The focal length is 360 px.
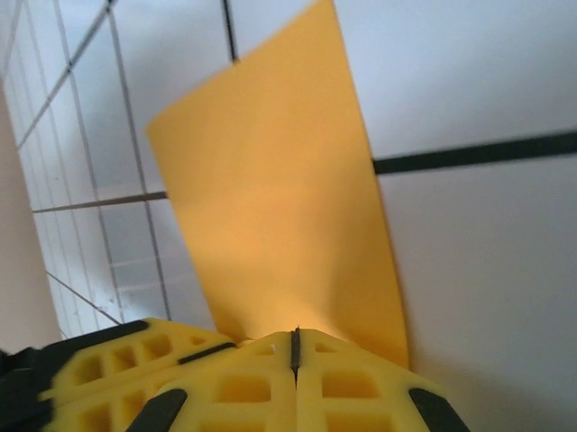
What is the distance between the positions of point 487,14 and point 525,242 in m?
0.041

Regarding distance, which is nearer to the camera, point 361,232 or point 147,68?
point 361,232

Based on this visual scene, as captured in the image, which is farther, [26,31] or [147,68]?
[26,31]

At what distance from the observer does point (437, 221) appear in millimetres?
75

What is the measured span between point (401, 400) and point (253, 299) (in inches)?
3.17

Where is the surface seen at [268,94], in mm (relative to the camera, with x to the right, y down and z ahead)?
(-6, -37, 106)

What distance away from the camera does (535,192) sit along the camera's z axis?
0.061 metres

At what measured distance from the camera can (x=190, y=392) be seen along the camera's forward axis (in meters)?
0.063

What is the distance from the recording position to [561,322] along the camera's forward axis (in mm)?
62

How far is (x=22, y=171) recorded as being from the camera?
58.0cm

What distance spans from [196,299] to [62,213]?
0.296 metres

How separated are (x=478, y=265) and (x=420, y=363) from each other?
2.9 centimetres

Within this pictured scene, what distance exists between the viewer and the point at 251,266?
130 mm

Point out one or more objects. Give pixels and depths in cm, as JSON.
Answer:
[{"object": "sheet", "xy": [280, 207], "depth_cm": 11.1}]

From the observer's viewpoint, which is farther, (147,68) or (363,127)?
(147,68)

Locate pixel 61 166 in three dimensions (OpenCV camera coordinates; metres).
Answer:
(-0.219, -0.051, 0.341)

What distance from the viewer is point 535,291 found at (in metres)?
0.064

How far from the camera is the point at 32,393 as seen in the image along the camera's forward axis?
117mm
